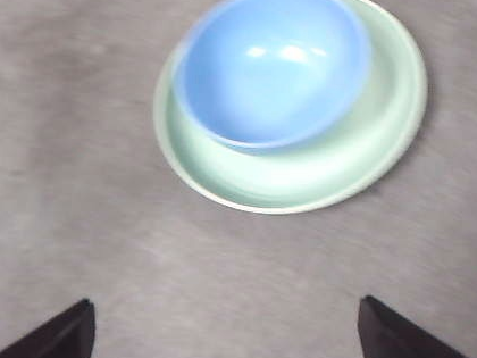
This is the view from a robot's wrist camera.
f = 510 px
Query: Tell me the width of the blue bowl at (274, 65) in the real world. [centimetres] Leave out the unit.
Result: 13.3
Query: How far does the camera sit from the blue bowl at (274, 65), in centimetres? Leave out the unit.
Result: 43.4
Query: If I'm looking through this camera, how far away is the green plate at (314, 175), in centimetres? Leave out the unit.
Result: 38.4
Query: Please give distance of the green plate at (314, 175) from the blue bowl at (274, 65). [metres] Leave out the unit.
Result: 0.110
